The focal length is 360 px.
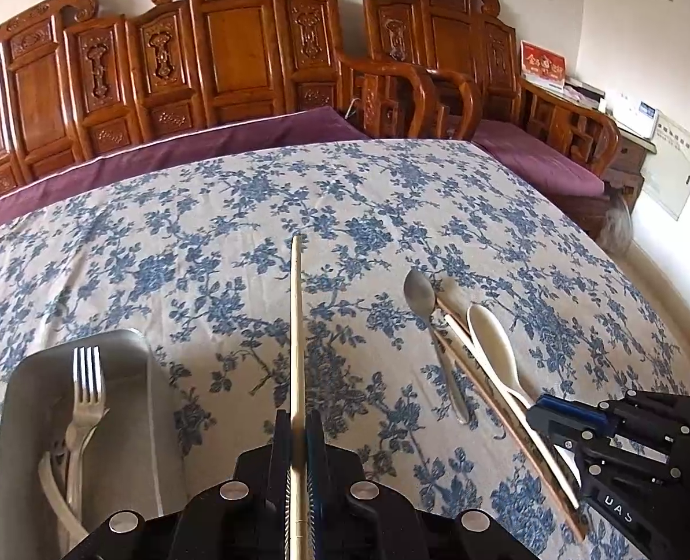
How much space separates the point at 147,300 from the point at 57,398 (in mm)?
127

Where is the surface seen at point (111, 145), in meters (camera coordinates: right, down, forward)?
(-0.754, -0.490, 0.949)

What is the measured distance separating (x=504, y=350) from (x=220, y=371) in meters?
0.21

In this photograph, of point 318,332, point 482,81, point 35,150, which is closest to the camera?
point 318,332

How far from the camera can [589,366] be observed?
0.27 metres

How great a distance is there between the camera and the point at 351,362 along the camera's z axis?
0.26 meters

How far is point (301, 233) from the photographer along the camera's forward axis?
382mm

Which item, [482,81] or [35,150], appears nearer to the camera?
[35,150]

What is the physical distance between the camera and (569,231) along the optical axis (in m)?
0.45

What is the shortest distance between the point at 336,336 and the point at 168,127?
107.2 cm

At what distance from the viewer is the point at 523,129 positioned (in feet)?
4.37

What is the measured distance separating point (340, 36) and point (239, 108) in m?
0.44

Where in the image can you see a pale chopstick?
(296, 344)

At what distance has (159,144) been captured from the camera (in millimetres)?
928

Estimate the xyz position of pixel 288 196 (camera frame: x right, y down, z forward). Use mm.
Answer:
(-70, -107, 443)

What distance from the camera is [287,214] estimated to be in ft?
1.35

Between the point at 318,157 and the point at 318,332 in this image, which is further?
the point at 318,157

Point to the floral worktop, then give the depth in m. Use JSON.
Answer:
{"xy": [213, 263], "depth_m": 0.339}

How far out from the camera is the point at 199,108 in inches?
39.54

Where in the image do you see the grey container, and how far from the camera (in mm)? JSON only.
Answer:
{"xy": [22, 460], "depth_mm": 139}
